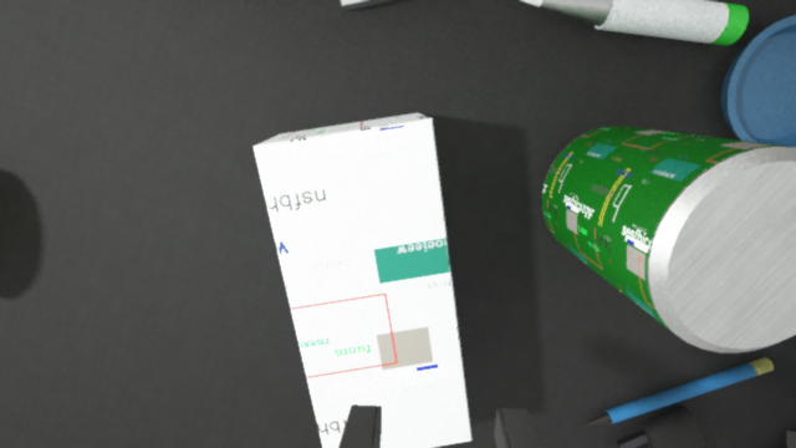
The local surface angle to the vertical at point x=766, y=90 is 90°.
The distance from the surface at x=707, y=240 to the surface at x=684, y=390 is 0.19m.
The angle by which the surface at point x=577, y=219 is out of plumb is 0°.
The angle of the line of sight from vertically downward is 16°.
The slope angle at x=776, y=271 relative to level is 0°.
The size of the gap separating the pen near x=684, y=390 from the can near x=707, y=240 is 0.10m.
